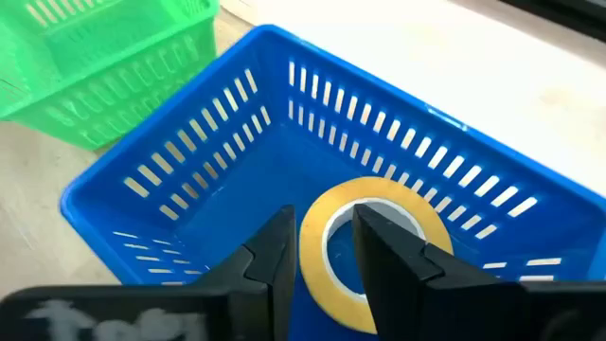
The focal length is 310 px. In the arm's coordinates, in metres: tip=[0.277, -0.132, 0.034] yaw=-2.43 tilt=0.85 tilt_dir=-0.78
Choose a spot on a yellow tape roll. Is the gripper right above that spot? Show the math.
Yellow tape roll: pixel (318, 247)
Going straight down, the gripper lands at: (331, 240)
Error right in the picture ~ -0.005 m
Error up in the picture ~ -0.004 m
Picture right, in the arm's axes = (cos(yaw), sin(yaw)) = (cos(-2.43), sin(-2.43)) = (-0.757, -0.653)
Picture up, in the arm's axes = (-sin(yaw), cos(yaw)) = (0.653, -0.757)
Move = error right * picture right + error up * picture up = -0.005 * (-0.757, -0.653) + (-0.004) * (0.653, -0.757) = (0.001, 0.006) m
New position = tip + move = (0.277, -0.132) + (0.001, 0.006) = (0.278, -0.126) m
Distance to move = sqrt(0.001**2 + 0.006**2) = 0.006 m
Lined up (within 0.02 m)? 0.006 < 0.02, so yes
